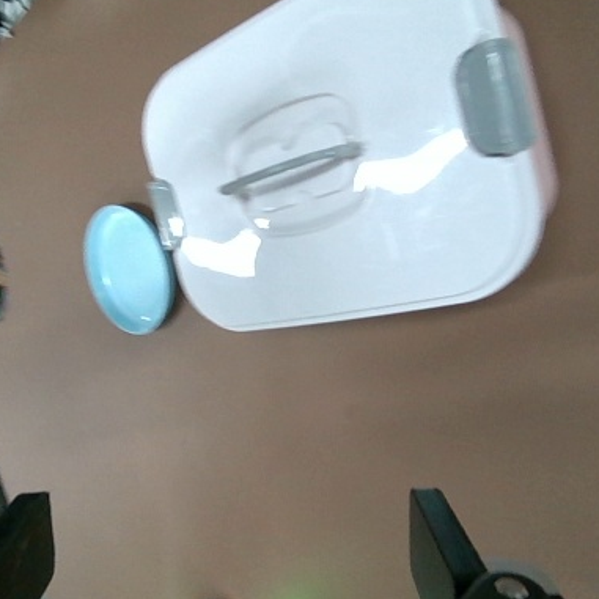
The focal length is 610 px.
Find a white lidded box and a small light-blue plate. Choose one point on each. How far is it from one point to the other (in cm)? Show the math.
White lidded box: at (354, 225), depth ≈ 44.5 cm
Small light-blue plate: at (128, 269), depth ≈ 88.2 cm
Offset in the image plane ≈ 26.8 cm
Depth offset = 88.2 − 44.5 = 43.7 cm
Distance = √(offset in the image plane² + depth offset²) = √(26.8² + 43.7²) = 51.3 cm
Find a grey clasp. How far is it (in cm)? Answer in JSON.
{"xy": [492, 96], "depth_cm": 35.8}
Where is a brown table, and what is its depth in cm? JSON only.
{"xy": [425, 434], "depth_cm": 62.5}
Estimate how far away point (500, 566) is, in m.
0.595
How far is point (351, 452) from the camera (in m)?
0.693
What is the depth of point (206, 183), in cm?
53.1
